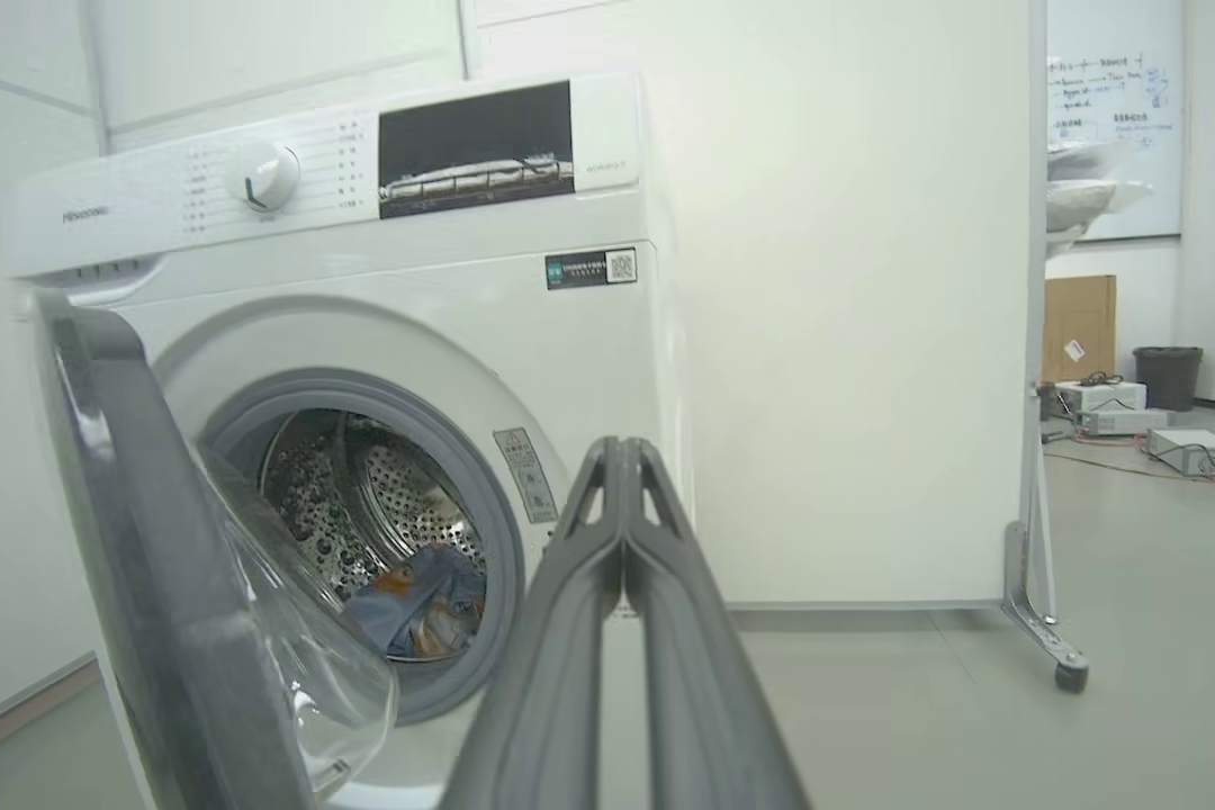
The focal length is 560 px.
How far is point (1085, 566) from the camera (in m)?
1.180
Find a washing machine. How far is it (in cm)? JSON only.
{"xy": [356, 291], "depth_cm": 36.6}
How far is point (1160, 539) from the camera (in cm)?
124.9
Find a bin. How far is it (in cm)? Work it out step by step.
Position in the image: (1166, 377)
Endpoints: (1135, 379), (1197, 379)
Size in pixels = 1197 - 1135 = 62 px
Physical size ≈ 25.6 cm
Depth = focal length * physical size / size in pixels = 560 * 25.6 / 62 = 231.2 cm
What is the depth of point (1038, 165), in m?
0.792
